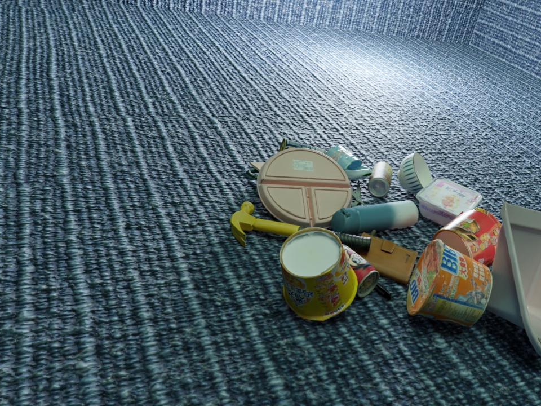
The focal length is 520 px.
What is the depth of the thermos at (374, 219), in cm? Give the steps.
Edges: (331, 223), (418, 211)
Physical span parallel to the image plane ≈ 20.3 cm
Apparent span = sqrt((418 - 331)^2 + (223 - 211)^2) = 88 px
Distance from the camera = focal length * physical span / apparent span = 520 * 20.3 / 88 = 120.0 cm
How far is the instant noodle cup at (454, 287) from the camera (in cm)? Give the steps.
Edges: (410, 276), (490, 294)
Physical span parallel to the image plane ≈ 15.3 cm
Apparent span = sqrt((490 - 410)^2 + (294 - 276)^2) = 82 px
Distance from the camera = focal length * physical span / apparent span = 520 * 15.3 / 82 = 97.0 cm
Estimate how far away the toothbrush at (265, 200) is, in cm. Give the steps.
Edges: (262, 182), (267, 212)
Physical span parallel to the image plane ≈ 7.1 cm
Apparent span = sqrt((267 - 262)^2 + (212 - 182)^2) = 30 px
Distance from the camera = focal length * physical span / apparent span = 520 * 7.1 / 30 = 123.1 cm
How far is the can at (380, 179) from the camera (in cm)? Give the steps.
Edges: (383, 161), (376, 197)
Physical span parallel to the image plane ≈ 9.7 cm
Apparent span = sqrt((383 - 376)^2 + (197 - 161)^2) = 37 px
Distance from the camera = focal length * physical span / apparent span = 520 * 9.7 / 37 = 136.3 cm
